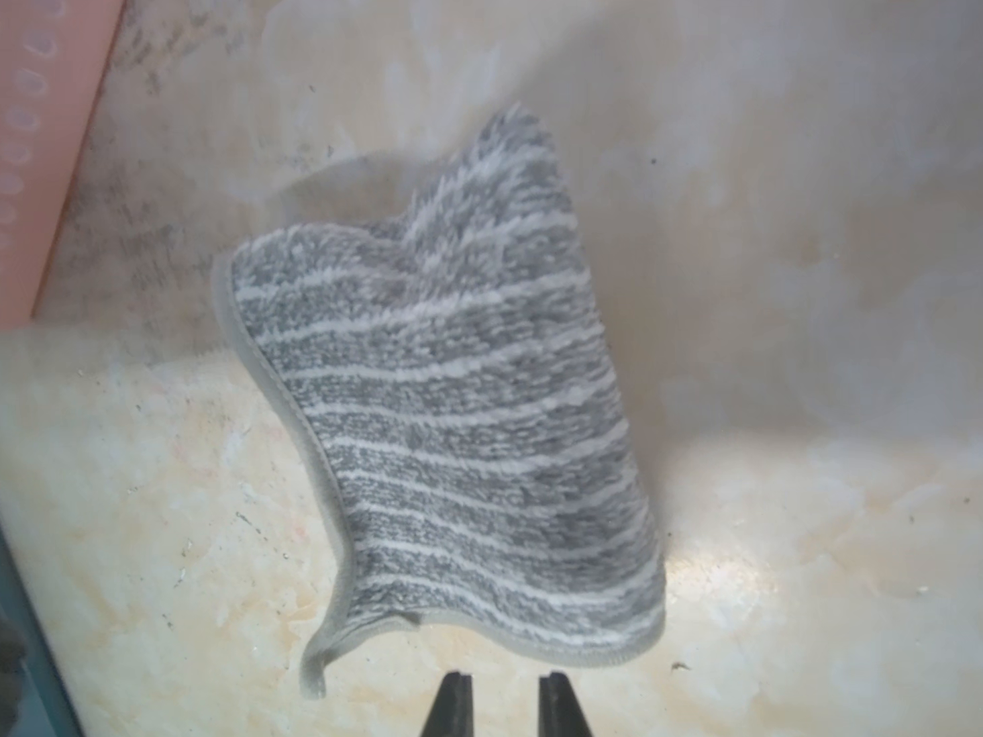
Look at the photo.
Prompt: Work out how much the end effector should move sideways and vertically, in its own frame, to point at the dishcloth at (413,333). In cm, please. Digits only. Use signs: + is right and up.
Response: -2.7, 5.5

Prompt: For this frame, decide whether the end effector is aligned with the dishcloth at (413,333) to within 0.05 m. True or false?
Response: False

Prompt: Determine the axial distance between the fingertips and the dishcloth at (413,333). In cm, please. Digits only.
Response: 4.4

